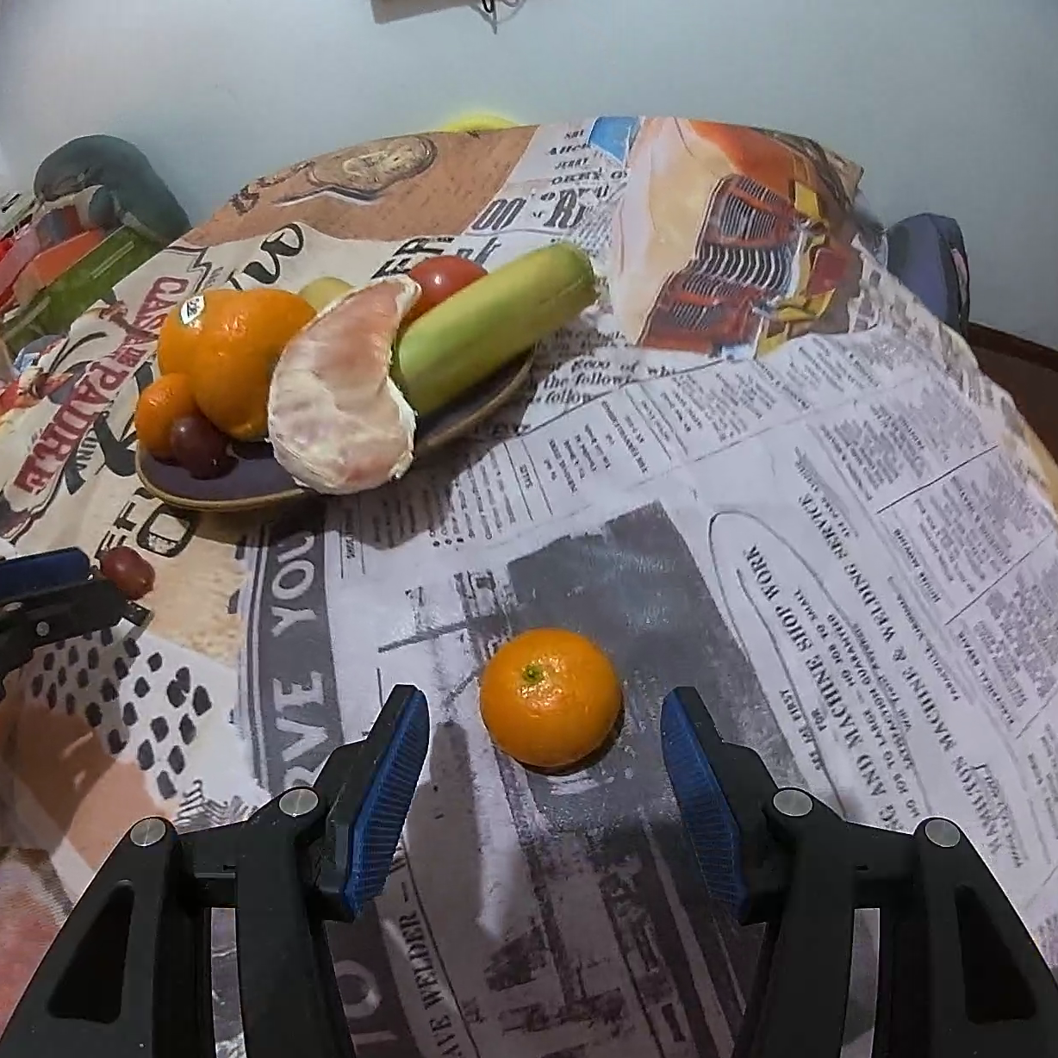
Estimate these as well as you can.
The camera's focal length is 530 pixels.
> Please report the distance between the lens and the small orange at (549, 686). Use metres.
Estimated at 0.117 m.
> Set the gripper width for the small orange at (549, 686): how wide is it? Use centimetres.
I'd put it at 3.3 cm.
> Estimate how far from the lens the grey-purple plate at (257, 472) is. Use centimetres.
The grey-purple plate at (257, 472) sits about 18.8 cm away.
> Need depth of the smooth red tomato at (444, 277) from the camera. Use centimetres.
Its depth is about 20.3 cm.
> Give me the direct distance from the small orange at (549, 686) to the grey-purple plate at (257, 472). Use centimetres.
Straight line: 14.9 cm.
